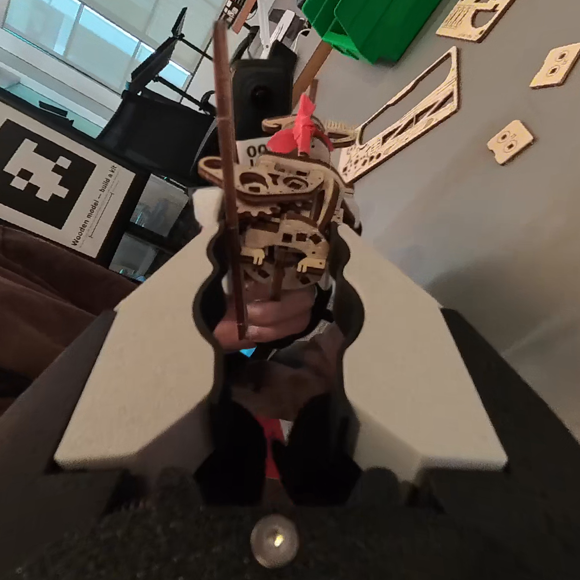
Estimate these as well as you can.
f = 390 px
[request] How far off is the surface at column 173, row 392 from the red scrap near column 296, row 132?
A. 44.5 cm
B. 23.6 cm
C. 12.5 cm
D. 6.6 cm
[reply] C. 12.5 cm
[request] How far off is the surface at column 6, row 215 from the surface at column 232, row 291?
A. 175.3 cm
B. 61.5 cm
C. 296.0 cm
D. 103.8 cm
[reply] B. 61.5 cm
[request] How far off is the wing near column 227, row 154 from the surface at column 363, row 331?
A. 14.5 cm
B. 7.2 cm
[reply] B. 7.2 cm
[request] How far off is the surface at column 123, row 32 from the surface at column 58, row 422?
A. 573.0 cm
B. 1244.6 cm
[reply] A. 573.0 cm
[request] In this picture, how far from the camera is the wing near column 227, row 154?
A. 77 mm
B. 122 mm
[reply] B. 122 mm
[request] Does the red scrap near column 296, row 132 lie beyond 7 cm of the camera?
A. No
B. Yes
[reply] B. Yes
